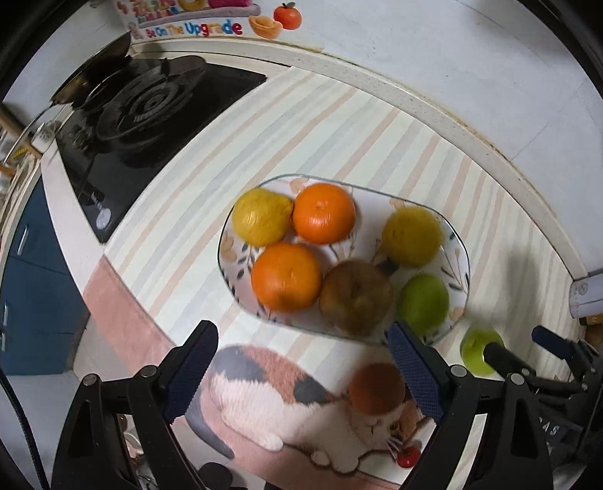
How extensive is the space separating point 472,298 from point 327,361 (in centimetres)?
20.1

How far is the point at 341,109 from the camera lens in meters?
0.32

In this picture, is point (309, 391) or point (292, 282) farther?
point (309, 391)

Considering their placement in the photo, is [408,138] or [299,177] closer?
[299,177]

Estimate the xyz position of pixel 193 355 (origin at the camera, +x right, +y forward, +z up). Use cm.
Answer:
(-4.3, 7.8, -4.3)

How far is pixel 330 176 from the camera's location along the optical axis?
0.28 metres

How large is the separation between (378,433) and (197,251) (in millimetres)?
304

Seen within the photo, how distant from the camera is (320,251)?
0.25 meters

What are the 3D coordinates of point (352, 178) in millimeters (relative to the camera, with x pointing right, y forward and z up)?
(64, 283, 85)

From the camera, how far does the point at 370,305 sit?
172 millimetres

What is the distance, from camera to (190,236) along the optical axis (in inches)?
10.42

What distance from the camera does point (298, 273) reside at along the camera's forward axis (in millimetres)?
191

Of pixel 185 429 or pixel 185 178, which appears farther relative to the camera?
pixel 185 178

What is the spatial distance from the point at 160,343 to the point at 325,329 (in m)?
0.20

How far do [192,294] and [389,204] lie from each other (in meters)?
0.25

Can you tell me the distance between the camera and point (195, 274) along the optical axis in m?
0.25

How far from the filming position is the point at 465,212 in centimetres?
27.0

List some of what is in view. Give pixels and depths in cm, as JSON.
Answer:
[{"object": "brown fruit", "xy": [356, 296], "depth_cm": 17.4}, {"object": "printed cat", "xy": [300, 409], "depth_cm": 20.6}, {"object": "black gas stove", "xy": [147, 108], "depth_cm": 32.5}, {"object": "green fruit", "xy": [423, 301], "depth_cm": 18.4}, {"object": "floral plate", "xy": [458, 261], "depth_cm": 22.7}]
